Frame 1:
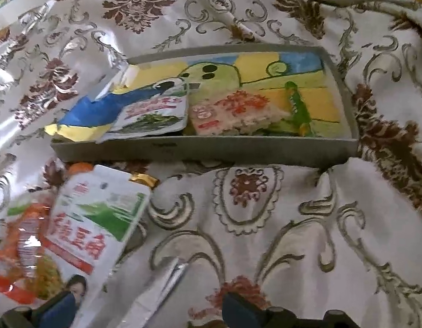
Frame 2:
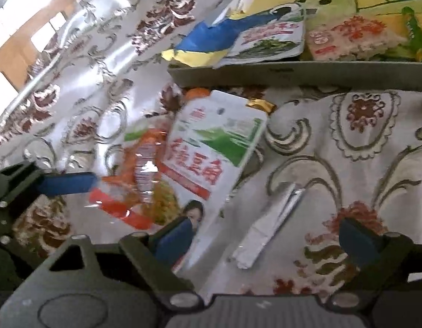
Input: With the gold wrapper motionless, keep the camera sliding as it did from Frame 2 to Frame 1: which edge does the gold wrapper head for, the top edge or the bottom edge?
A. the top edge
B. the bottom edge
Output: B
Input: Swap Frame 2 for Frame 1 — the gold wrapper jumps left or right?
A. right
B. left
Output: B
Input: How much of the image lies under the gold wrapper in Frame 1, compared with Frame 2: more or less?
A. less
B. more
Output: A
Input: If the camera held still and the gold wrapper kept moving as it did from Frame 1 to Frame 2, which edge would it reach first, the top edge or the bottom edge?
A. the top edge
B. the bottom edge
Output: A
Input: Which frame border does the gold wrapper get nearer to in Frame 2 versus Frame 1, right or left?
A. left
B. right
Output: B
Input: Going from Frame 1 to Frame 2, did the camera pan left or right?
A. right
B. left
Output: B
